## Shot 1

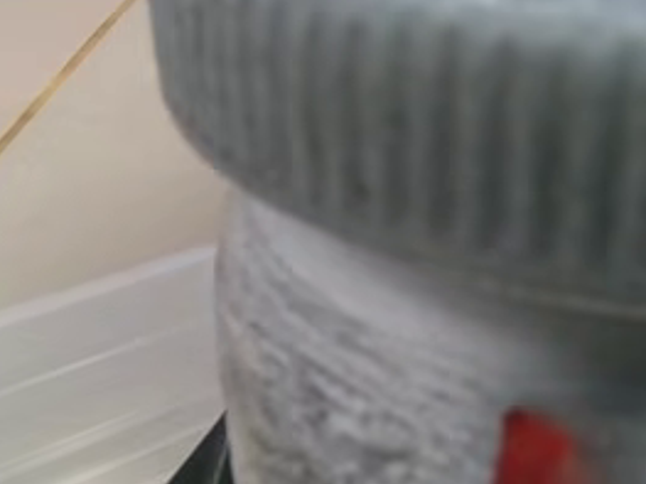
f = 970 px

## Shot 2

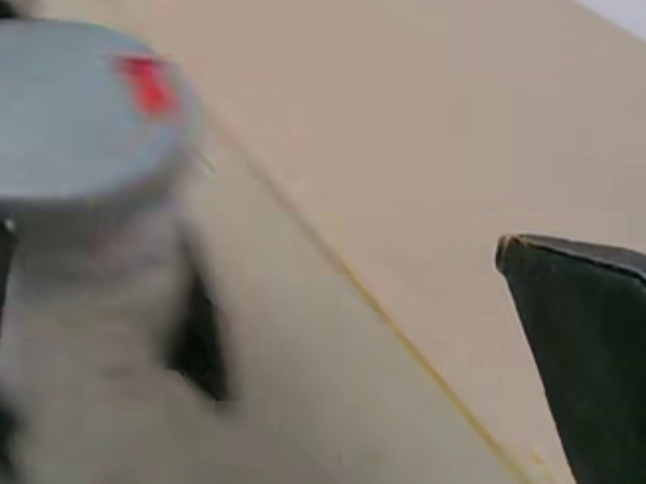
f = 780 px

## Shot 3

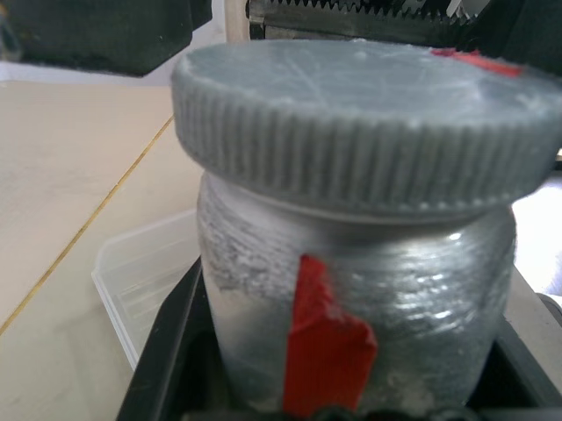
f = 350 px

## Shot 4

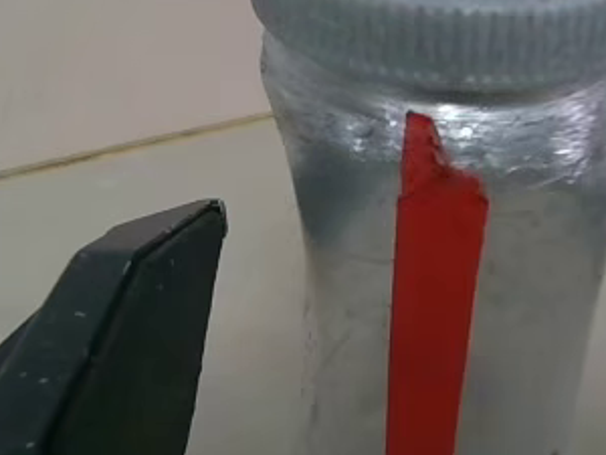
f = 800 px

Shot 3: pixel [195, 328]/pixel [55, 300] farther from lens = Pixel [55, 300]
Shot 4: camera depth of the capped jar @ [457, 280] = 8.5 cm
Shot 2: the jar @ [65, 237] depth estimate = 11.1 cm
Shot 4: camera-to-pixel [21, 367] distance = 6.8 cm
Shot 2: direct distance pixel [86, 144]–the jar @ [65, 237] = 1.5 cm
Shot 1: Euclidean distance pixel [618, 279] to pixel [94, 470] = 22.7 cm
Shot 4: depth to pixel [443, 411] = 10.1 cm
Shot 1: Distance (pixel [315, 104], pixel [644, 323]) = 2.1 cm
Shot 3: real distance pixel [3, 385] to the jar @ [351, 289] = 22.9 cm
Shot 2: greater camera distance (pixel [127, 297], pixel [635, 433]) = Pixel [127, 297]
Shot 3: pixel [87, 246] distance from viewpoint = 28.4 cm
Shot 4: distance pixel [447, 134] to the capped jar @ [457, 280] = 1.8 cm
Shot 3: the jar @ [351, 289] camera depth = 5.6 cm
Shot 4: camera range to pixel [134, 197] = 23.0 cm
